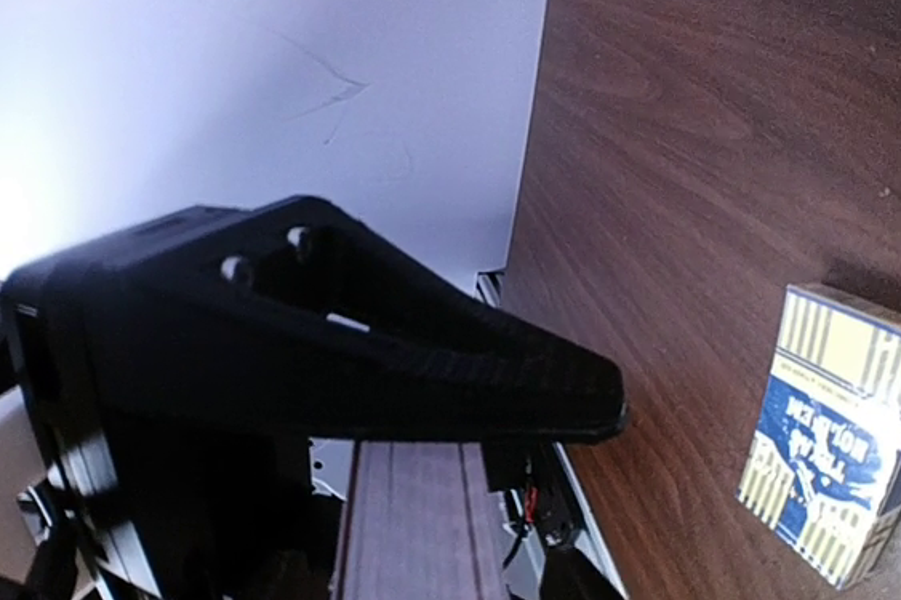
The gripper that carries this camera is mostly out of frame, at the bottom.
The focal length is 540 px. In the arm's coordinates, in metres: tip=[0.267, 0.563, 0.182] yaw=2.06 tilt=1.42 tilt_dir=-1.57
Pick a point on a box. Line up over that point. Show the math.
Box: at (834, 460)
Spot straight below the gripper: (426, 579)
Error right in the image ≈ -0.022 m (measured in the arm's xy plane; from this camera angle, the point appears right of the landing spot)
Error up in the image ≈ -0.002 m
Image right, in the arm's axes = (cos(yaw), sin(yaw)) = (cos(2.06), sin(2.06)) = (-0.470, 0.883)
Image up, in the arm's axes = (-sin(yaw), cos(yaw)) = (-0.883, -0.470)
Move = error right × image right + error up × image up = -0.022 × (-0.470, 0.883) + (-0.002) × (-0.883, -0.470) = (0.012, -0.018) m
New position = tip + move = (0.267, 0.563) + (0.012, -0.018) = (0.279, 0.545) m
Distance to move = √(0.012² + (-0.018)²) = 0.022 m
Lined up before the move (within 0.02 m)? 0.022 ≥ 0.02, so no
